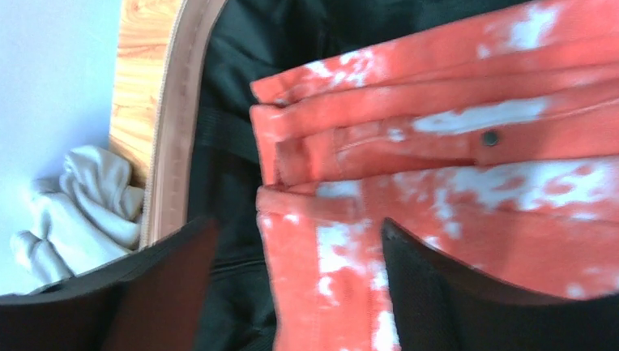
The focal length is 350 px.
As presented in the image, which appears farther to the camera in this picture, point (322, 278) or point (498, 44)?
point (322, 278)

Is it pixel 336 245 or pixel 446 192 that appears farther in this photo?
pixel 336 245

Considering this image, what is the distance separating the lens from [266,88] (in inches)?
8.05

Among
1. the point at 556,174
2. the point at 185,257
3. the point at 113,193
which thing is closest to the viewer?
the point at 185,257

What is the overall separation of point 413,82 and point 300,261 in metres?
0.115

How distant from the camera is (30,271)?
0.379 m

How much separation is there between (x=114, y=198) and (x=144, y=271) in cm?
33.4

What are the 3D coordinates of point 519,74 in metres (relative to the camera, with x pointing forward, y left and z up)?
(0.149, -0.090, 0.043)

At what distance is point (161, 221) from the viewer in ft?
0.645

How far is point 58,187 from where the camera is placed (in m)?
0.411

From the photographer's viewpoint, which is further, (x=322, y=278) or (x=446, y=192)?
(x=322, y=278)

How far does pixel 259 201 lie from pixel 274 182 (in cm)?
1.5

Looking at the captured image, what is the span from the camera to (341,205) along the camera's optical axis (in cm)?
18.2

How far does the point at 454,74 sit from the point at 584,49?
4.8 cm

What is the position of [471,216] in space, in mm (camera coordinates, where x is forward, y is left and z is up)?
(156, -72, -19)

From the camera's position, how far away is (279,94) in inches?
8.02

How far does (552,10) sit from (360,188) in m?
0.110

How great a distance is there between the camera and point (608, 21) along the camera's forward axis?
0.427 feet

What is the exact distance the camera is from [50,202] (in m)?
0.370

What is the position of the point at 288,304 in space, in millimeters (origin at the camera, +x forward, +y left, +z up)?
(213, 13, -79)

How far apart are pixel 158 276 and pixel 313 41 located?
0.177 m

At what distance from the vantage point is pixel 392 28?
20.2 centimetres

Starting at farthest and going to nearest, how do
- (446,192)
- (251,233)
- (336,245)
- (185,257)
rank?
(251,233), (336,245), (446,192), (185,257)
